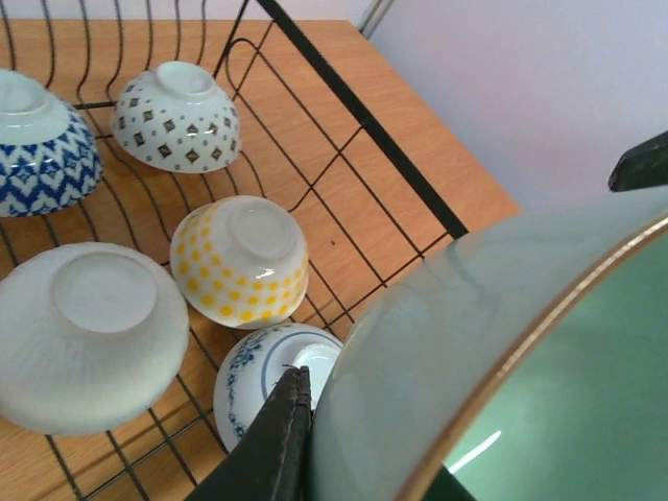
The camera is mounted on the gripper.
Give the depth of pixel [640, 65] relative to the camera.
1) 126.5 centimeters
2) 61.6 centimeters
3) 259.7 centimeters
2
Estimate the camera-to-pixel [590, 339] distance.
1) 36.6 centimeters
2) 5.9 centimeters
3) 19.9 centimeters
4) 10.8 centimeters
4
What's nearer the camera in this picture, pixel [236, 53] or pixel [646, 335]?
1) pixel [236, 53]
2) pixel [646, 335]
2
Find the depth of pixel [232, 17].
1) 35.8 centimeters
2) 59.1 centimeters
2
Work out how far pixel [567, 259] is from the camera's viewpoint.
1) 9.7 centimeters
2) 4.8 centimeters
2
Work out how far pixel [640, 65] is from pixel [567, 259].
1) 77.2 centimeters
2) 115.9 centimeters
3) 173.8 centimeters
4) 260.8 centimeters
1
